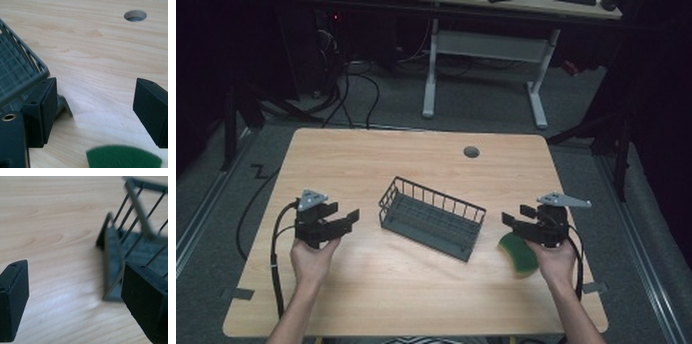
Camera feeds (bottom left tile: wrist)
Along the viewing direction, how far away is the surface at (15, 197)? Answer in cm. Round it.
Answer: About 29 cm.
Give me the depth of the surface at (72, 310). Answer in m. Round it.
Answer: About 0.20 m.
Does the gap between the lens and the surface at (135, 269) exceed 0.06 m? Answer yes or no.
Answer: Yes.
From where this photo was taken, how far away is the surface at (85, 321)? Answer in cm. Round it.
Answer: About 20 cm.
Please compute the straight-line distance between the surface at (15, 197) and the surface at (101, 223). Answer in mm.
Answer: About 152 mm.
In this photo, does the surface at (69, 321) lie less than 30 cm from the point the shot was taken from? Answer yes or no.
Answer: Yes.
